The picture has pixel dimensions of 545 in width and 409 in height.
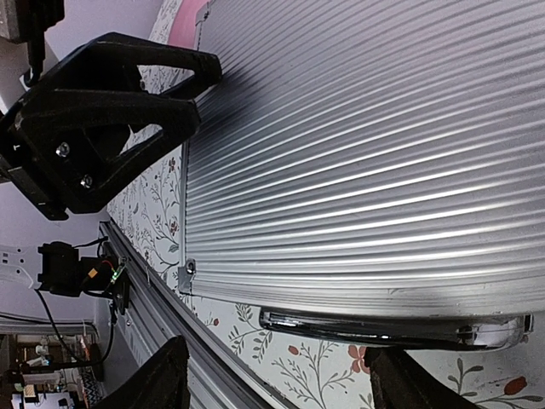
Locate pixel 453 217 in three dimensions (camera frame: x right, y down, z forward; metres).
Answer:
(0.043, 0.004, 0.060)

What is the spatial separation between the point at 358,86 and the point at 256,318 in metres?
0.166

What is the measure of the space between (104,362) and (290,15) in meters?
0.782

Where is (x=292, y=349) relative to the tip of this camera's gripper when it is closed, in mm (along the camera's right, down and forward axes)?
(10, 40, 73)

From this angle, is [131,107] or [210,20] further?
[210,20]

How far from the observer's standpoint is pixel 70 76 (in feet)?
0.379

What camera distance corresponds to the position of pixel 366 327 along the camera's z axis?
0.249 feet

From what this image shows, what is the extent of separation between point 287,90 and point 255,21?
0.182ft

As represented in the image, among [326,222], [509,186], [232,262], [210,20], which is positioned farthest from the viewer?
[210,20]

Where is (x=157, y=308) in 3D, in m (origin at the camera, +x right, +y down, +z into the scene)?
(-0.144, 0.129, 0.322)

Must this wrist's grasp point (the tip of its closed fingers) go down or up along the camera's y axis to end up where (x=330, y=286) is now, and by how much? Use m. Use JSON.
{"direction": "up", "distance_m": 0.027}

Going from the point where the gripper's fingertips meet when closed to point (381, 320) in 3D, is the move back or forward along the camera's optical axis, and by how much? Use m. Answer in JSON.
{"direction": "back", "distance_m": 0.022}

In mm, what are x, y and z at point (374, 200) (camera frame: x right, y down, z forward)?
(28, -1, 77)

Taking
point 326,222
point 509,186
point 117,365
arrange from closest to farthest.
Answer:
point 509,186 < point 326,222 < point 117,365

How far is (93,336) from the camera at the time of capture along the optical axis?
62.6 cm

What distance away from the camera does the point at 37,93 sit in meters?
0.092

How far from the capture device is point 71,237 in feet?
1.940

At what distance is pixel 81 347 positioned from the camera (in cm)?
70.5

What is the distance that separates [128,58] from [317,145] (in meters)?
0.120

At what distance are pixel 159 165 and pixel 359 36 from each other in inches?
12.92

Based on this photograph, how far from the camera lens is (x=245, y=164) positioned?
4.72 inches

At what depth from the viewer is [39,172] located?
0.355ft

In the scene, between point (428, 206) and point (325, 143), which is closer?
point (428, 206)

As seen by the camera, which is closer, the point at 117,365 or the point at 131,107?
the point at 131,107

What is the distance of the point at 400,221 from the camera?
71 millimetres

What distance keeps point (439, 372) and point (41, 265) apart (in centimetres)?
51.1

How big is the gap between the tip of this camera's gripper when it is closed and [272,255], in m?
0.035
